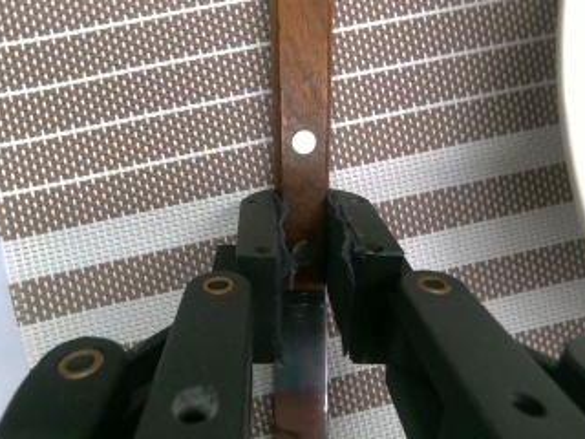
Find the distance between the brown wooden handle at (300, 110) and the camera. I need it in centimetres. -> about 9.2 cm
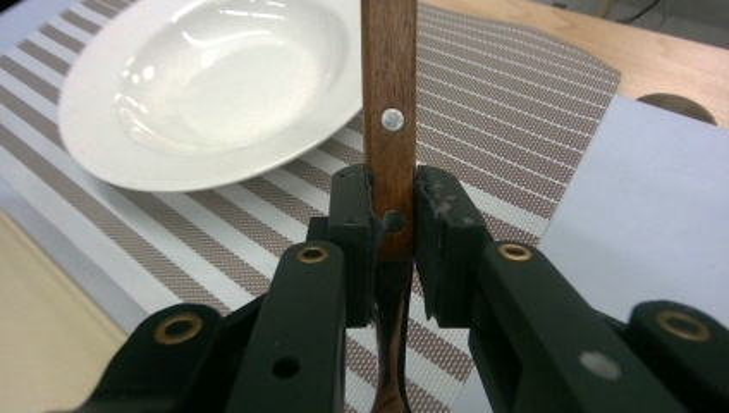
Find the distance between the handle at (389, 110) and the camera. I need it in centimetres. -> about 9.1 cm
